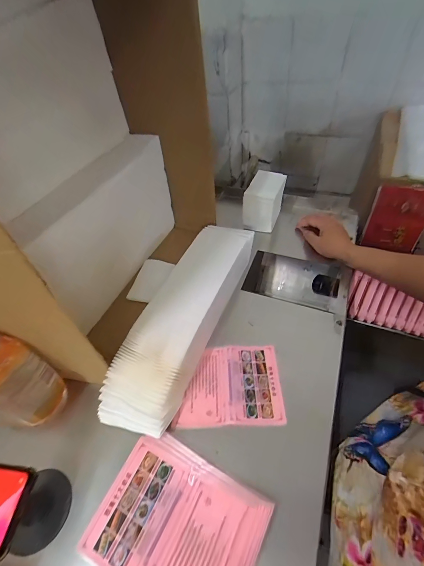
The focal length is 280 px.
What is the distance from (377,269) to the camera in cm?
49.3

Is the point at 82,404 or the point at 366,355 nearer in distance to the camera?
the point at 82,404

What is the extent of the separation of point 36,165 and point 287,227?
22.31 inches

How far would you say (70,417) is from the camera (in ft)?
1.538

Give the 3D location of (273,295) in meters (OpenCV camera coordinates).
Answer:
(0.164, 0.034, 0.747)

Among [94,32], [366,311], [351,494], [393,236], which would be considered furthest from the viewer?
[393,236]

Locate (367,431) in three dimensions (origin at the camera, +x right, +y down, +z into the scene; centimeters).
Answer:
(21.6, 20.6, 39.2)

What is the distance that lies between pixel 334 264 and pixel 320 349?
34.5 centimetres

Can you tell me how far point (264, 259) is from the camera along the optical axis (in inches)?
29.52

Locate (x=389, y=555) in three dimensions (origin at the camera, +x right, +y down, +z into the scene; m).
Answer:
(0.157, 0.240, 0.250)

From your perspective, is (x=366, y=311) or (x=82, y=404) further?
(x=366, y=311)

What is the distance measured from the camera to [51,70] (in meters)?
0.476

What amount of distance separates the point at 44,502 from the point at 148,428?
0.496 ft

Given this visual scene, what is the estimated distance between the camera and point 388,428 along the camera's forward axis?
37.5 centimetres

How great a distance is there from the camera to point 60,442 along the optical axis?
44.3 cm

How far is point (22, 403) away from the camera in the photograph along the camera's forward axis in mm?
370

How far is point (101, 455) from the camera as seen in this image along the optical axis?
462 mm

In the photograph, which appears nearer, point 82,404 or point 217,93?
point 82,404

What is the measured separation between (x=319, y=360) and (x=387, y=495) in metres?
0.578

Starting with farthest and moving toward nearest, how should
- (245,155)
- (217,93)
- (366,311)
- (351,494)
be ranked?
(245,155), (217,93), (366,311), (351,494)

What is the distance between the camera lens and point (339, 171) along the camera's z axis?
1126 millimetres

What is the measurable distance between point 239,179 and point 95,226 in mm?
779

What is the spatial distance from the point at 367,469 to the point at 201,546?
0.213 meters
